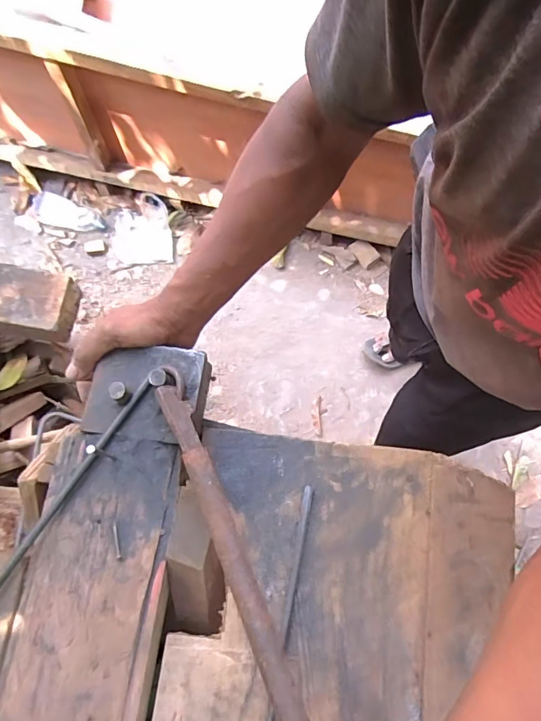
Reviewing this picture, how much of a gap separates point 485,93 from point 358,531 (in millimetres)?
368

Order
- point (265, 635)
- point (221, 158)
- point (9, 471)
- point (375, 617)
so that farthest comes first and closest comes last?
1. point (221, 158)
2. point (9, 471)
3. point (375, 617)
4. point (265, 635)

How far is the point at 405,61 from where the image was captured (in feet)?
0.880

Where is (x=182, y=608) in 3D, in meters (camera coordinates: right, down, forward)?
(-0.084, 0.245, 0.429)

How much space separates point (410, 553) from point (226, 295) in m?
0.316

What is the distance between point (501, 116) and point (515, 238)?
0.067m

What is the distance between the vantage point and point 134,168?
1.367 metres

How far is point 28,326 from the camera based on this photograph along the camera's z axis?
0.870m

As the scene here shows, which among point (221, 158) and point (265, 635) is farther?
point (221, 158)

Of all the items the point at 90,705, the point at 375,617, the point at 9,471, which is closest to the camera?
the point at 90,705

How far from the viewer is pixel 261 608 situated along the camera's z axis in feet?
1.048

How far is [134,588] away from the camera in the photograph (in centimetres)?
37.6

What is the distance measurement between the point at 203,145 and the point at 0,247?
2.369ft

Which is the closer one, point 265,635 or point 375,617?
point 265,635

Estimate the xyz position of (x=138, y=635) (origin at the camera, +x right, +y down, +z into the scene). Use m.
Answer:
(-0.109, 0.233, 0.370)

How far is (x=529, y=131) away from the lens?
199 millimetres

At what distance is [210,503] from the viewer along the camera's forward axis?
35.2 centimetres

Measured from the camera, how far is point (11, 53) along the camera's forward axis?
1101 mm

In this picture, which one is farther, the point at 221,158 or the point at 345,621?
the point at 221,158

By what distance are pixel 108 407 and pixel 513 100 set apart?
1.240 feet

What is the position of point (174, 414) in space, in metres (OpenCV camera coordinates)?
(-0.082, 0.048, 0.387)

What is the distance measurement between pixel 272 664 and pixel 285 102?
17.39 inches

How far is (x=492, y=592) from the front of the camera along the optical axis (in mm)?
389
